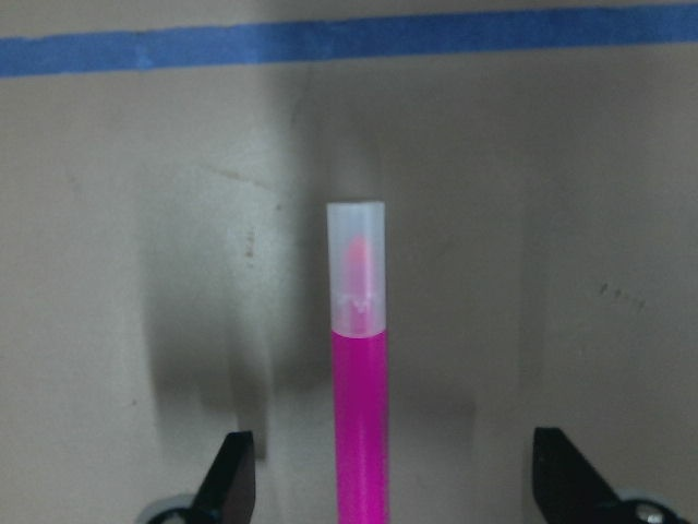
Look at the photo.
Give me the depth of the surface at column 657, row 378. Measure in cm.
Approx. 15.6 cm
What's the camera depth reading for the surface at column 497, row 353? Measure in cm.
Approx. 15.3 cm
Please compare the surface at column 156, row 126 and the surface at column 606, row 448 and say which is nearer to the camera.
The surface at column 156, row 126
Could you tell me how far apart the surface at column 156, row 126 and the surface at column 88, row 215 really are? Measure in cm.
Approx. 3.2 cm
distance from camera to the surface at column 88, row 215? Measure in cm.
Approx. 14.2 cm
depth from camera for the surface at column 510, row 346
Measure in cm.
Approx. 15.3 cm
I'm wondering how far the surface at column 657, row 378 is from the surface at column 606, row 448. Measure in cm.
Approx. 2.7 cm
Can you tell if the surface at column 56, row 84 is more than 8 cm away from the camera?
Yes
